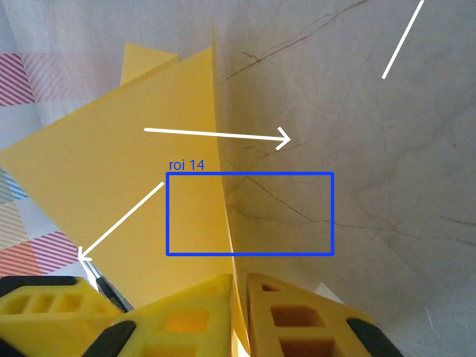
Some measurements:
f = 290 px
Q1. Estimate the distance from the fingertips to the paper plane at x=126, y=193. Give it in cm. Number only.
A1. 5.5

